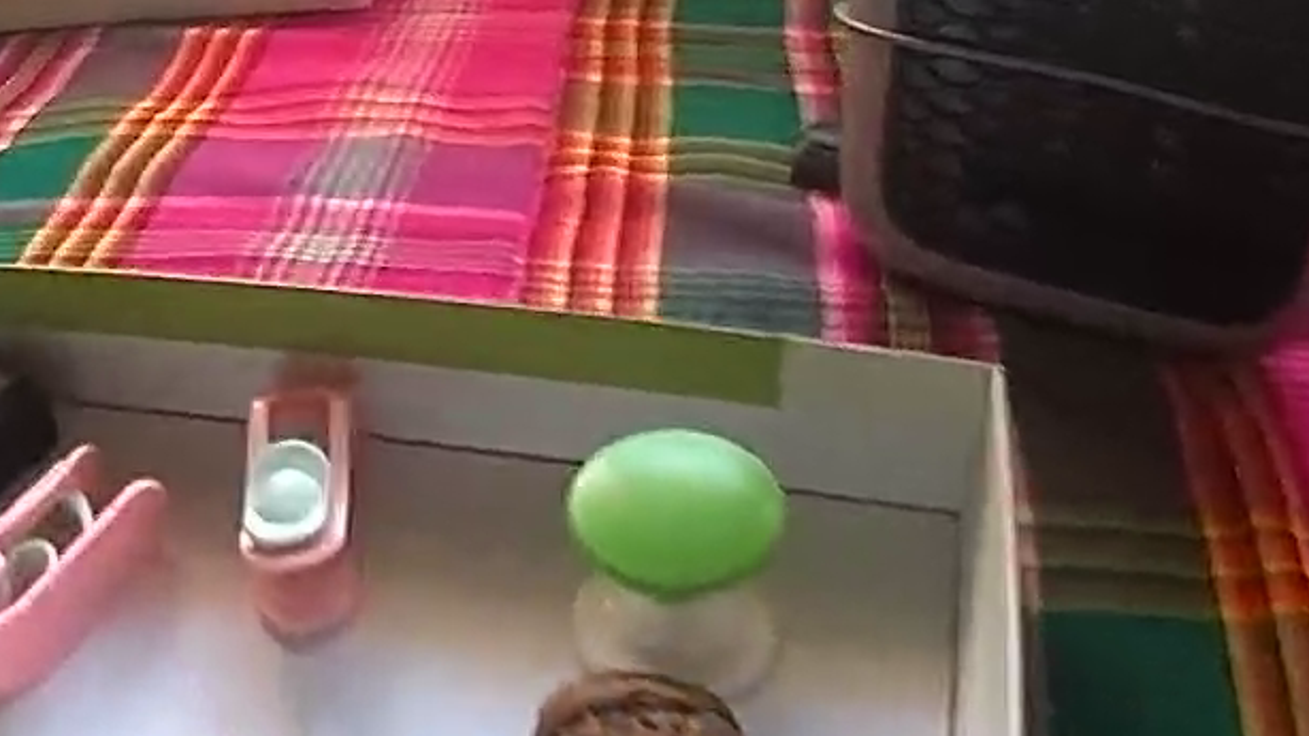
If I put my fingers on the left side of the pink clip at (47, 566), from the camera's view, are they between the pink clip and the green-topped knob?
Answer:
no
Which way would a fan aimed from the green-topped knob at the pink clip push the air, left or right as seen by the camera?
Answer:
left
